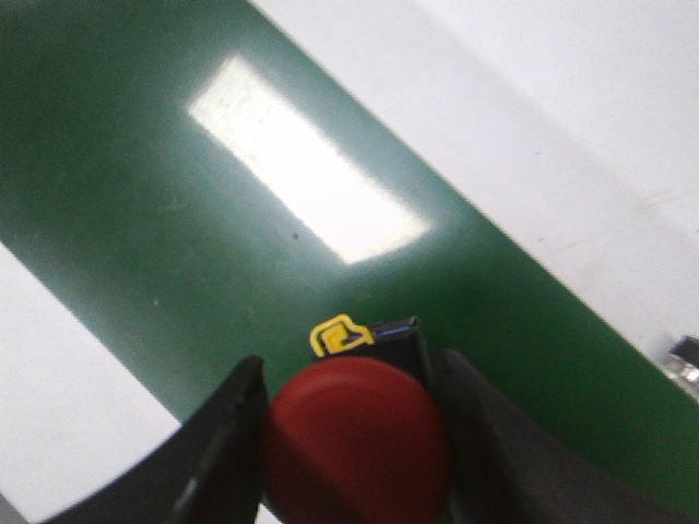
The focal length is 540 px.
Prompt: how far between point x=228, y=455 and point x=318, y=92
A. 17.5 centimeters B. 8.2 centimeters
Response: A

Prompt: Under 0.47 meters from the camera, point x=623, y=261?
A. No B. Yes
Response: B

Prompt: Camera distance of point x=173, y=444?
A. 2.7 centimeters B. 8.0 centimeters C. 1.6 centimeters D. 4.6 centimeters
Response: B

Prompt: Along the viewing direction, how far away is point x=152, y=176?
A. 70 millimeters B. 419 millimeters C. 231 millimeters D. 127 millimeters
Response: C

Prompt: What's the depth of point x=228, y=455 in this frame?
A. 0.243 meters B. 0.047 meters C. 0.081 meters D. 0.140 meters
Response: C

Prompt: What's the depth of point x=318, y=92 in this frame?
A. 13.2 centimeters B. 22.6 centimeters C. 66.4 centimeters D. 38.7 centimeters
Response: B

